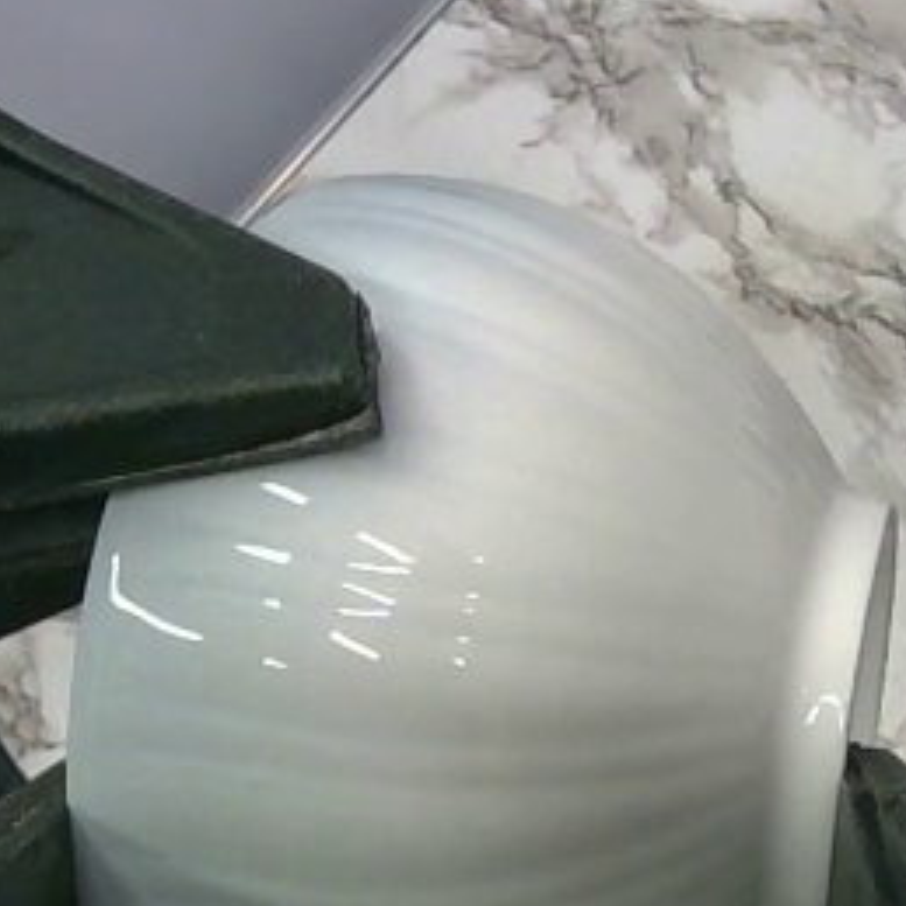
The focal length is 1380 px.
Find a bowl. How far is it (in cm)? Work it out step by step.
Position in the image: (470, 669)
Edges: (87, 591), (837, 778)
Span in pixels = √((837 - 87)² + (778 - 591)²) = 773 px
Physical span ≈ 7.2 cm
Depth = focal length × physical span / span in pixels = 1380 × 7.2 / 773 = 12.9 cm
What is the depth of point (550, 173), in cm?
51.3
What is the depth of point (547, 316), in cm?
13.0
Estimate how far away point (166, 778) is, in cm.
11.9
